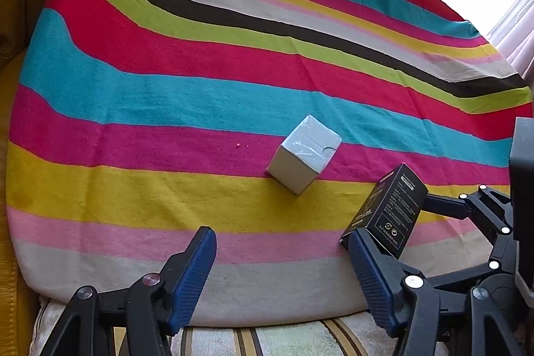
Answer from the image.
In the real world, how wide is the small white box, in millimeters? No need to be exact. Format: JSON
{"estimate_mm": 32}
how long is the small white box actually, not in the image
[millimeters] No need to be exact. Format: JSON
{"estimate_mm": 54}
